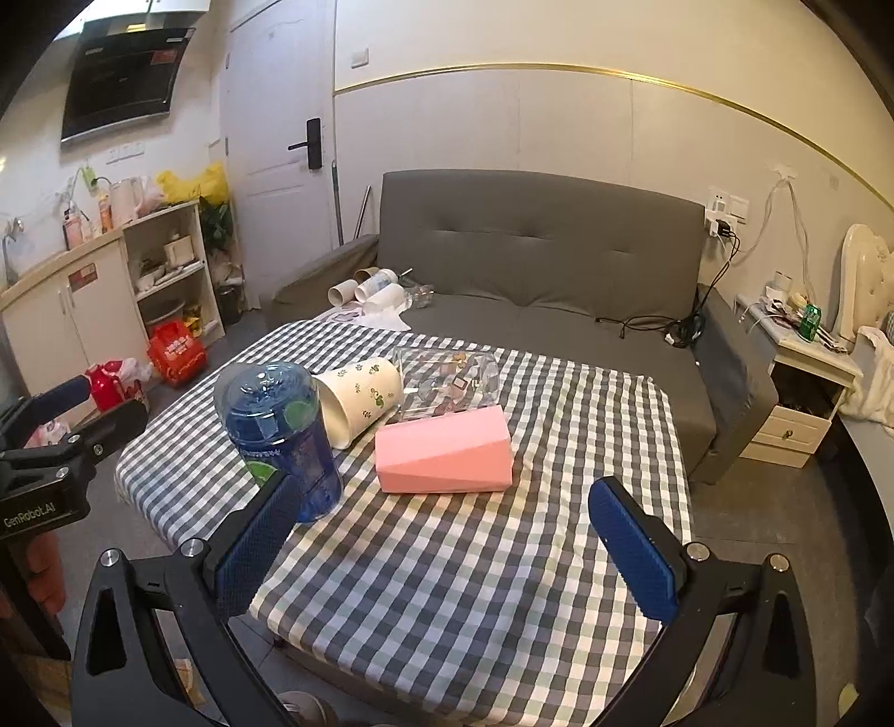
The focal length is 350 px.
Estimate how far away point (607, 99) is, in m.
0.776
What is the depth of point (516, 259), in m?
1.086
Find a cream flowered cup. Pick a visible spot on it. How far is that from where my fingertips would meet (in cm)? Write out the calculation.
Where the fingertips would meet: at (450, 470), depth ≈ 12.9 cm
Cream flowered cup: at (360, 400), depth ≈ 29.0 cm
Ahead = object depth − fingertip depth = 29.0 − 12.9 = 16.1 cm
Right of the fingertips ≈ -7.6 cm
Down from the fingertips ≈ -1.6 cm
Distance = √(ahead² + right² + down²) = √(16.1² + (-7.6)² + (-1.6)²) = 17.9 cm
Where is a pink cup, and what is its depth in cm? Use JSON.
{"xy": [444, 450], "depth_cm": 23.7}
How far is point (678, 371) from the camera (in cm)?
77.7
